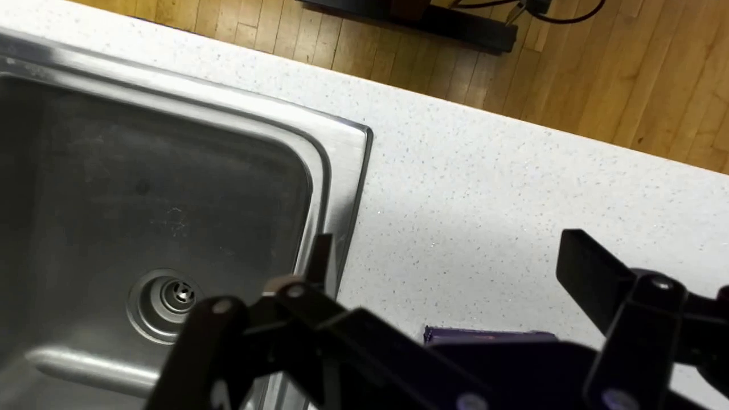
> How far into the scene is point column 49, row 197, counting from the camera in centimetres? Digits only.
55.0
> Could you check which is nearer to the camera, point column 242, row 114 or point column 323, row 32?
point column 242, row 114
> Quick one: point column 183, row 134 or point column 261, row 46, which is farther out from the camera?
point column 261, row 46
> Range to point column 155, row 277 in centimetres? Digits only.
59.3
> Give me the range from the camera to point column 253, row 19. (Unit: centimetres) Digits only.
121.0
